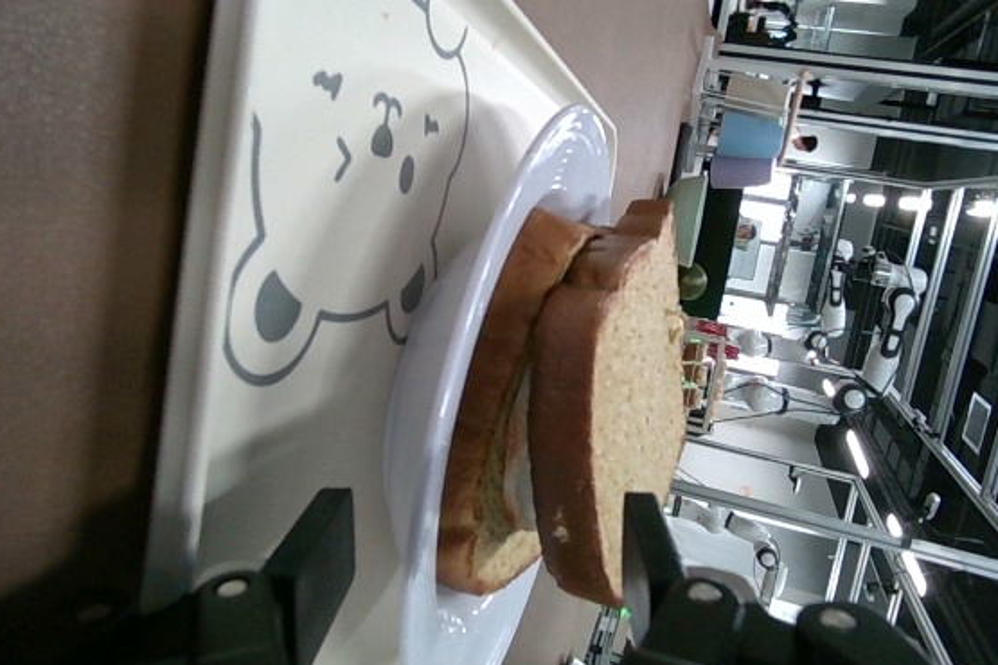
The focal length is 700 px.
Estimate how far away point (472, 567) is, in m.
0.233
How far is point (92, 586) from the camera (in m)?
0.118
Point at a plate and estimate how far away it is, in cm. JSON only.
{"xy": [457, 633], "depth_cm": 24.1}
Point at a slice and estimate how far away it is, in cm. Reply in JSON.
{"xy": [605, 416], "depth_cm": 20.0}
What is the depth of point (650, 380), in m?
0.248
